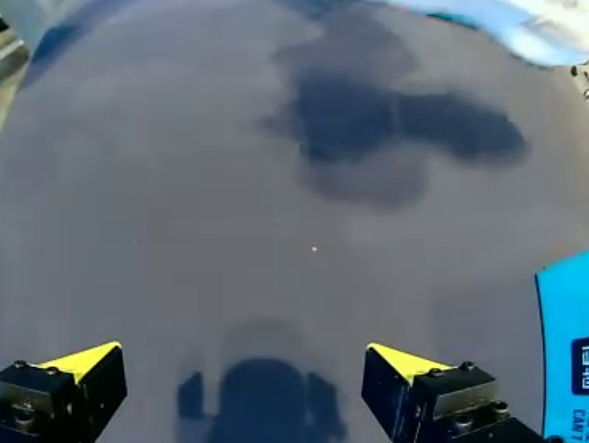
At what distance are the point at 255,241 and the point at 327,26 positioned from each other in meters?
0.315

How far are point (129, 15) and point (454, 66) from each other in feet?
1.585

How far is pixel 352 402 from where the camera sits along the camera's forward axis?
0.804ft

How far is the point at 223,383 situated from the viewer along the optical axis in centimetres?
24.3

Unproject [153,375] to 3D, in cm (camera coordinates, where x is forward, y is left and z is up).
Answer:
(23.9, 11.3, -12.8)

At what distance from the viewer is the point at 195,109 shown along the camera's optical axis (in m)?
0.334

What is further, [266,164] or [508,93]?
[508,93]

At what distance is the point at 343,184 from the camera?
31.3 cm

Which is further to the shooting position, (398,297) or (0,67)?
(0,67)

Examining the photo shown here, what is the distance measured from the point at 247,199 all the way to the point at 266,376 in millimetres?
155

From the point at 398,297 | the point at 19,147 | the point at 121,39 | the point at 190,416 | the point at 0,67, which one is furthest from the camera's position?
the point at 0,67

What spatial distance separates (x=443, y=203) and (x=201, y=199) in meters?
0.236

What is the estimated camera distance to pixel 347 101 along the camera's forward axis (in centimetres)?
35.1

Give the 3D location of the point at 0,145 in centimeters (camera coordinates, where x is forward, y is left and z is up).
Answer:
(30.5, 37.8, 10.4)

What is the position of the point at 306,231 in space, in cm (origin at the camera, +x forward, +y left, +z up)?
(29.4, -1.1, -0.9)

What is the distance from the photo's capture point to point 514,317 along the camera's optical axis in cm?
27.9

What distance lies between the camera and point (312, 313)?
0.269m

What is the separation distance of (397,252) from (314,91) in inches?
7.59

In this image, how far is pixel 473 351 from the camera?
10.45 inches

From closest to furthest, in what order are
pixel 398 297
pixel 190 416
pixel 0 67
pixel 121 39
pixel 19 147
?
pixel 190 416, pixel 398 297, pixel 19 147, pixel 121 39, pixel 0 67

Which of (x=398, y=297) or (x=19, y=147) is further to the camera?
(x=19, y=147)

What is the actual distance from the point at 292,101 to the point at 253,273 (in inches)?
7.42

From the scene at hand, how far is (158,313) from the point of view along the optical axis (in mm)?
258
